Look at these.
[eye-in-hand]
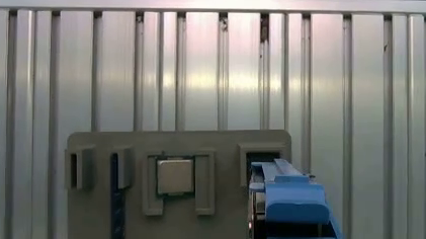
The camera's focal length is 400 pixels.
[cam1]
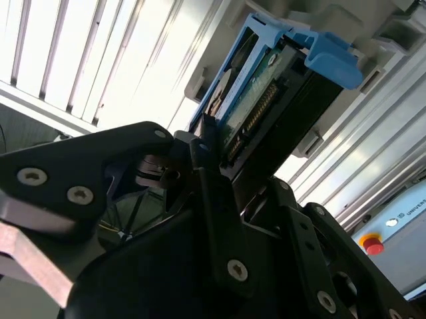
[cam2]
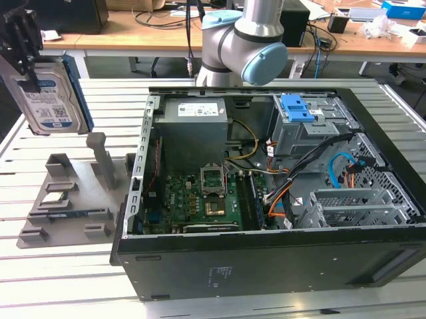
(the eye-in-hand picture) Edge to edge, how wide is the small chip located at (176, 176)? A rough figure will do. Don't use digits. three centimetres
